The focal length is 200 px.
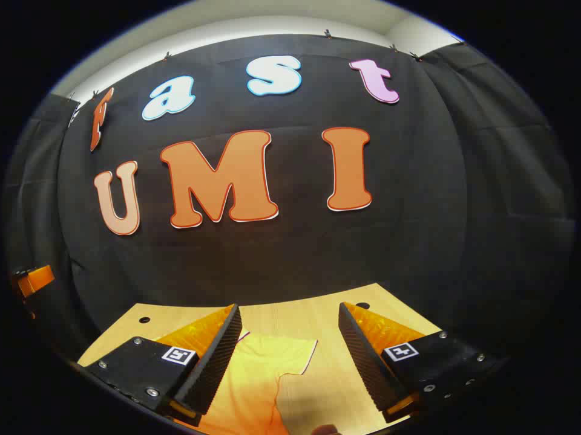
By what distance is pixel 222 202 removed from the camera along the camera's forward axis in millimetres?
579

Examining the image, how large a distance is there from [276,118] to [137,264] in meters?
0.802

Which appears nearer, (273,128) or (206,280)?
(273,128)

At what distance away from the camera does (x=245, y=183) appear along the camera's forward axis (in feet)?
1.894

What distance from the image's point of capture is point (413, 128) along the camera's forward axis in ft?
1.947

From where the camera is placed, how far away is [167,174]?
1.782ft

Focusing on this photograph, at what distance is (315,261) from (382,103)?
2.392ft

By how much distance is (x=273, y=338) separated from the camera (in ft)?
1.495

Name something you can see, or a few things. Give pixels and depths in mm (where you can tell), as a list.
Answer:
- tabletop [319,320]: 532 mm
- shirt [246,386]

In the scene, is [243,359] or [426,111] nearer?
[243,359]

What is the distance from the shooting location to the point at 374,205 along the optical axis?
2.088 ft

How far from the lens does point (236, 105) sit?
531mm

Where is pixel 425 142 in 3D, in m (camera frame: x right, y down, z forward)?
(0.558, -0.355, 0.603)

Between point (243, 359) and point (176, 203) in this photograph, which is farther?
point (176, 203)

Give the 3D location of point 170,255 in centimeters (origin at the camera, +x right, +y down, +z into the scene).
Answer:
(-43.0, 15.2, 59.4)

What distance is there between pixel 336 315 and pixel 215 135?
2.510ft

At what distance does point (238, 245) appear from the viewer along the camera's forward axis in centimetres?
61.4

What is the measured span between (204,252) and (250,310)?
0.966 ft
